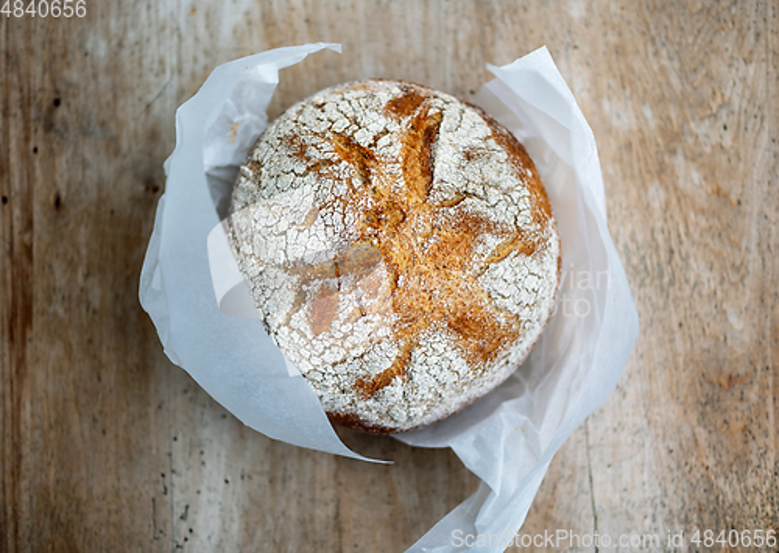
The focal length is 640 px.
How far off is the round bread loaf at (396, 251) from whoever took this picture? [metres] 0.377 metres
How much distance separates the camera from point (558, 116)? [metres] 0.430 metres
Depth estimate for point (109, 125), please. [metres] 0.479 metres
